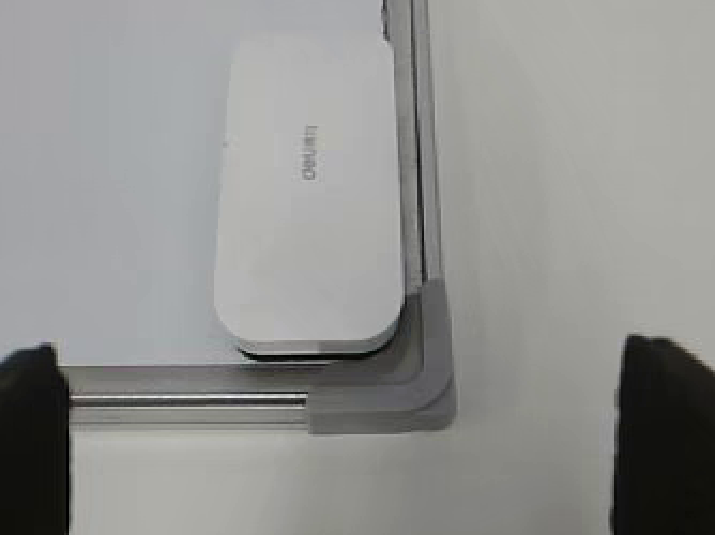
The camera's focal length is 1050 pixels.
From the tips of the fingers, how far is it to the eraser at (305, 195)? Tell me briefly.
Around 227 mm to the eraser at (305, 195).

